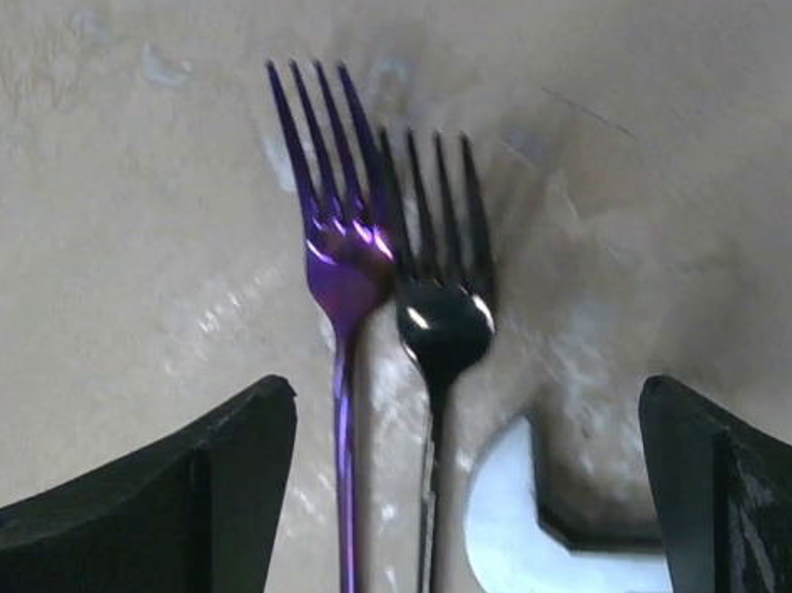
[request] sideways move needed to align with the dark fork at pixel x=441, y=313? A rough figure will do. If something is missing from the image, reply "n/a".
[reply] 6 mm left.
[request] Measured only along the gripper's pointing direction, how far away from the fingertips is the purple fork at pixel x=340, y=254? A rough figure will do. If something is missing from the image, reply "n/a".
[reply] ~36 mm.
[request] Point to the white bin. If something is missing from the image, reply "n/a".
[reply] n/a
